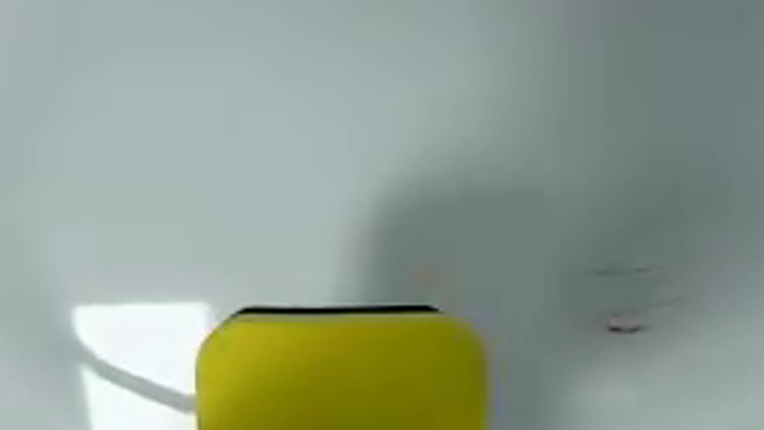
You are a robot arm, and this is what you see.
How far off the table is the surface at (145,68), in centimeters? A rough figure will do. 0 centimetres
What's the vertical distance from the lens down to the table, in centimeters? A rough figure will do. 17 centimetres
